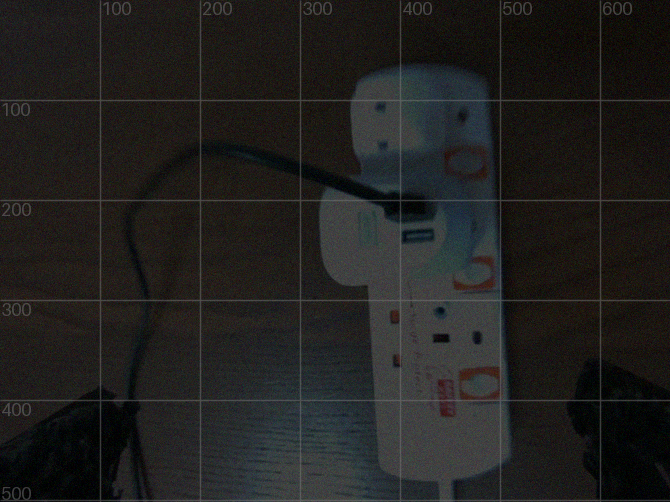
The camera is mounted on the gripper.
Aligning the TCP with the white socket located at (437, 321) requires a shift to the right.
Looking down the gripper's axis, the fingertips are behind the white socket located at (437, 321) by 119 millimetres.
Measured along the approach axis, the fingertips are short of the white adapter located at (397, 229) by 111 millimetres.
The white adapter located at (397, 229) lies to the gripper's right.
